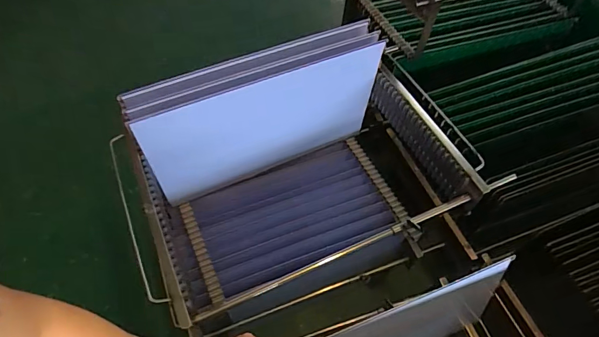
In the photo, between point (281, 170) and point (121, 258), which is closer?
point (281, 170)

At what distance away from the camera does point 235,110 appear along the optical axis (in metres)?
0.697

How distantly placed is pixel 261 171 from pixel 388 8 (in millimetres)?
570

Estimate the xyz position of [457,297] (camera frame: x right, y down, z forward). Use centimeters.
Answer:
(29.2, 24.0, 74.1)

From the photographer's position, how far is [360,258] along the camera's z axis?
0.907m

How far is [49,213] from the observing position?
1.078 m

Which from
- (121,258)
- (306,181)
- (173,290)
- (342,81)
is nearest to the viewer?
(173,290)

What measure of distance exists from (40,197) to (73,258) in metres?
0.192

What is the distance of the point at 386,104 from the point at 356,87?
92 millimetres

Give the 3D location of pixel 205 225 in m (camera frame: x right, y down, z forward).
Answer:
(-0.203, 0.121, 0.843)

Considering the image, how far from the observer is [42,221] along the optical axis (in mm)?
1071

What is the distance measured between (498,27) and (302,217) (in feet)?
2.489

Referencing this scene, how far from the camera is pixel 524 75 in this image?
3.201 feet

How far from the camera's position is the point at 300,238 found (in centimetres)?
83.9

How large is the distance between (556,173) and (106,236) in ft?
3.669

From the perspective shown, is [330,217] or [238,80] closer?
[238,80]

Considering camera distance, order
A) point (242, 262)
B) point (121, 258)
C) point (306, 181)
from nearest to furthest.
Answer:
point (242, 262), point (306, 181), point (121, 258)

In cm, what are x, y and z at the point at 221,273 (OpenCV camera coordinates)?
(-15.9, 21.2, 79.2)

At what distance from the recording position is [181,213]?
83.1cm

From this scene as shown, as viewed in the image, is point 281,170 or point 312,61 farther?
point 281,170

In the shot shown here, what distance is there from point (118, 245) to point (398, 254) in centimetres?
76.6

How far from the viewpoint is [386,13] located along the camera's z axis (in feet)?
3.548

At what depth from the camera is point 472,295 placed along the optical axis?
2.392ft
